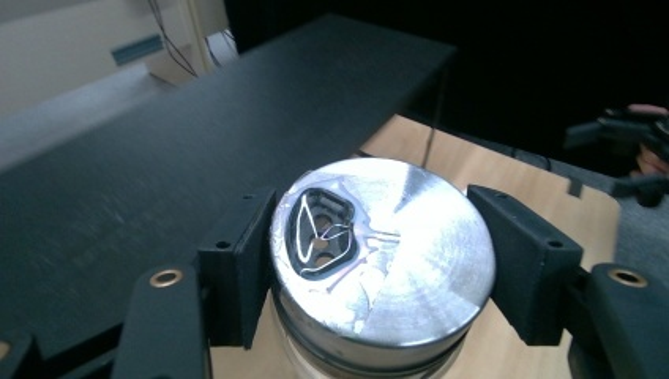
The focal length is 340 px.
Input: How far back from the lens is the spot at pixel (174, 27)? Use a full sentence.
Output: From where the picture was taken, the spot at pixel (174, 27) is about 62.2 inches away.
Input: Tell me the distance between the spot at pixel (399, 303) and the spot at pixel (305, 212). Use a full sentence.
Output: The spot at pixel (305, 212) lies at a distance from the spot at pixel (399, 303) of about 1.3 inches.
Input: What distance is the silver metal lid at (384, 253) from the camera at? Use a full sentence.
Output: Measured from the camera, the silver metal lid at (384, 253) is 3.1 inches away.
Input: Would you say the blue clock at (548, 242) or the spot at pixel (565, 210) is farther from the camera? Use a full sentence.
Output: I don't see the blue clock anywhere in the frame.
